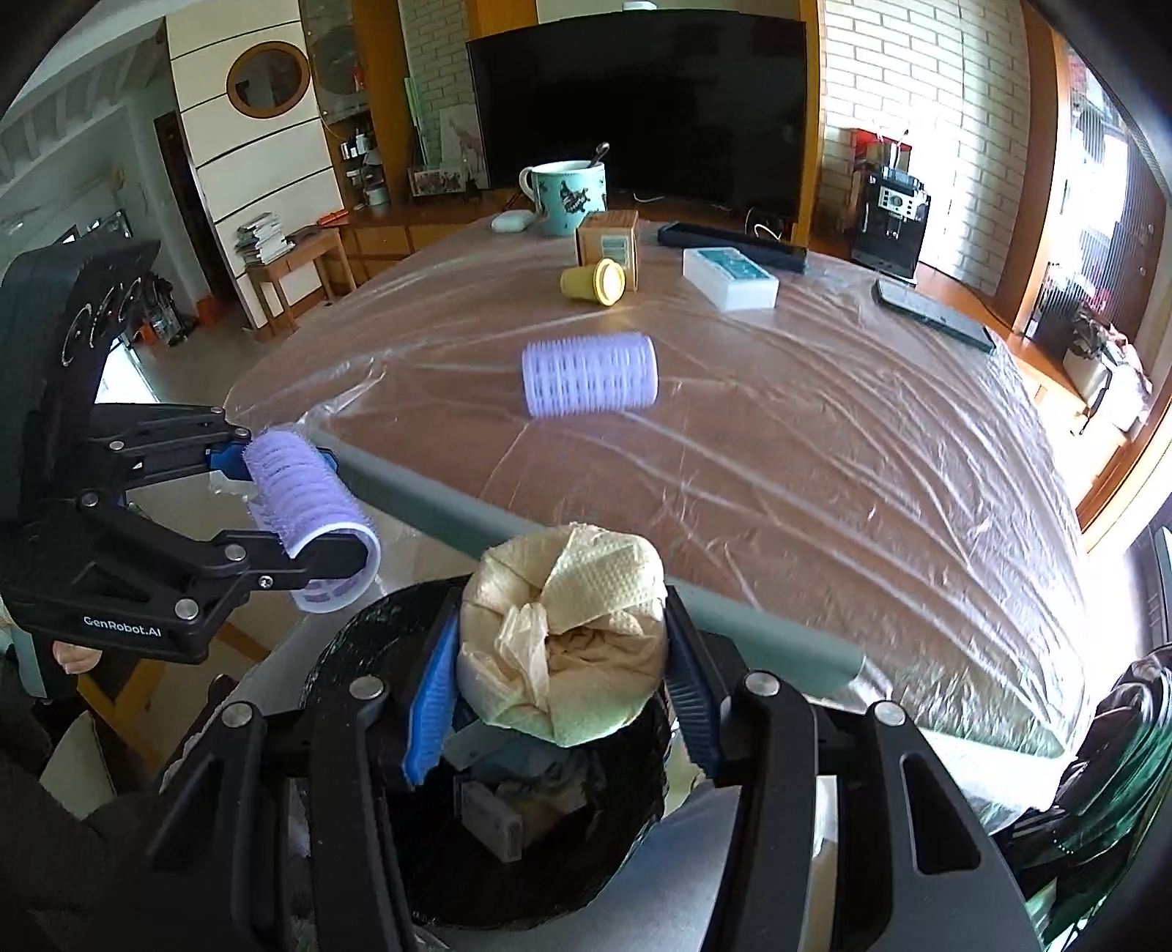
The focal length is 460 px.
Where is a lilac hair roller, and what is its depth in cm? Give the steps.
Location: (604, 371)
Edge pixels: (524, 380), (656, 368)
Apparent size = sqrt((656 - 524)^2 + (380 - 368)^2) = 133 px
Physical size ≈ 6.9 cm
Depth = focal length * physical size / apparent size = 460 * 6.9 / 133 = 23.9 cm
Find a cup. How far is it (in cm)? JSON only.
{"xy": [563, 193], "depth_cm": 40.7}
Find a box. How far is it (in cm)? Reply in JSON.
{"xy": [604, 233], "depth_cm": 31.0}
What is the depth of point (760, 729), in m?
0.065
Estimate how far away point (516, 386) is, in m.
0.270
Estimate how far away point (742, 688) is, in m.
0.073
